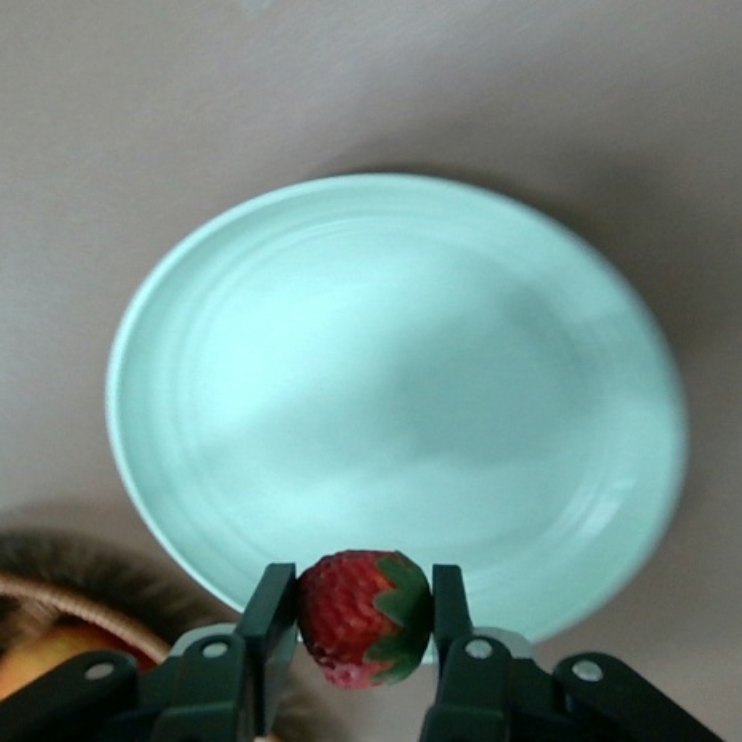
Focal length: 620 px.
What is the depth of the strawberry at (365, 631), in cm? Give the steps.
Actual size ≈ 3.1 cm
Edge pixels: (365, 551), (365, 688)
Size in pixels = 688 - 551 = 137 px
Distance = focal length · actual size / size in pixels = 620 · 3.1 / 137 = 14.0 cm
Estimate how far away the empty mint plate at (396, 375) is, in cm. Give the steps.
Actual size ≈ 19.2 cm
Edge pixels: (108, 371), (687, 430)
Size in pixels = √((687 - 108)² + (430 - 371)²) = 582 px
Distance = focal length · actual size / size in pixels = 620 · 19.2 / 582 = 20.5 cm
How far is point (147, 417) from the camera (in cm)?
23.0
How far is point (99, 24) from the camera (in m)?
0.189
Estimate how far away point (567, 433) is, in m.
0.225
